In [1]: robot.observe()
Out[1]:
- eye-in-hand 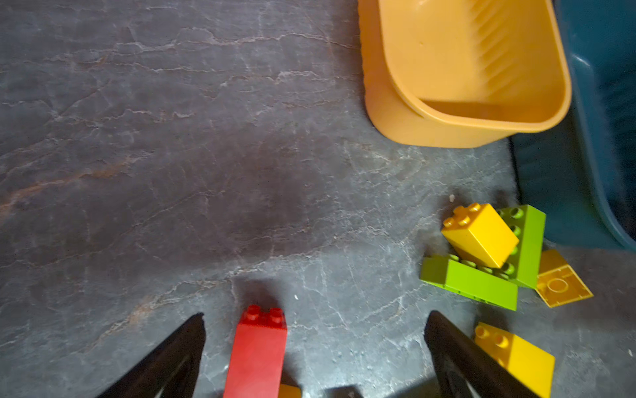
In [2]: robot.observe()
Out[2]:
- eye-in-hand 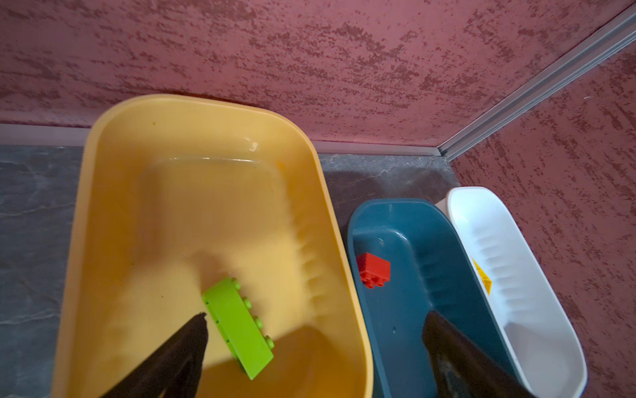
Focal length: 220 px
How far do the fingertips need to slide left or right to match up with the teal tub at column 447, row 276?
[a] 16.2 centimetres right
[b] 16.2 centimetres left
a
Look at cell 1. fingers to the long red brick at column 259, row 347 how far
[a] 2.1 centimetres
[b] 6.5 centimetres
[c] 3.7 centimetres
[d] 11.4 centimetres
b
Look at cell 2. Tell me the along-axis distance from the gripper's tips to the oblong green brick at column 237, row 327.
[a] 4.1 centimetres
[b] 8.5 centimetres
a
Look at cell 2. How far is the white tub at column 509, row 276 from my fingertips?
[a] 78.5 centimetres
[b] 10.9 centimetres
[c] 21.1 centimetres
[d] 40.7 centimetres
d
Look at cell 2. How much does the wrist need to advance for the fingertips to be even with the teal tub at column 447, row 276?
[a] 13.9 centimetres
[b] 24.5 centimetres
a
